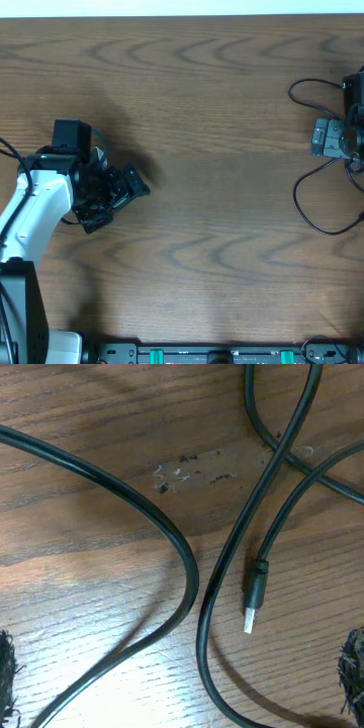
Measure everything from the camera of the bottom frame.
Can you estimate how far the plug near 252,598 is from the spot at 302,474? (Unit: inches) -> About 2.7 inches.
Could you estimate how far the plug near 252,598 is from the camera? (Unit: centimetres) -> Roughly 16.2 centimetres.
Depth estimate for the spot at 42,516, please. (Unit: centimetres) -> Depth: 15.7 centimetres.
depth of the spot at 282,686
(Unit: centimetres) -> It's roughly 17.3 centimetres from the lens.
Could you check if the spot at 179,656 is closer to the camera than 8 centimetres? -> No
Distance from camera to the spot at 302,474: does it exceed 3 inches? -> Yes
